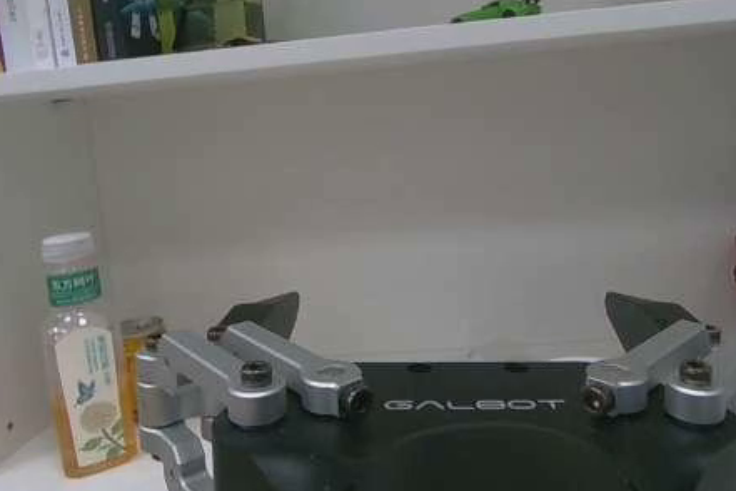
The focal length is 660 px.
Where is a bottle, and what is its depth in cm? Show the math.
Position in the image: (95, 433)
Edge pixels: (58, 236), (102, 469)
Apparent size = sqrt((102 - 58)**2 + (469 - 236)**2) = 237 px
Actual size ~ 20.4 cm
Depth = focal length * actual size / apparent size = 660 * 20.4 / 237 = 56.8 cm
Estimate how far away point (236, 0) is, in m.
0.611
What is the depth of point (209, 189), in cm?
76.3
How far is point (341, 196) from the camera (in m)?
0.749
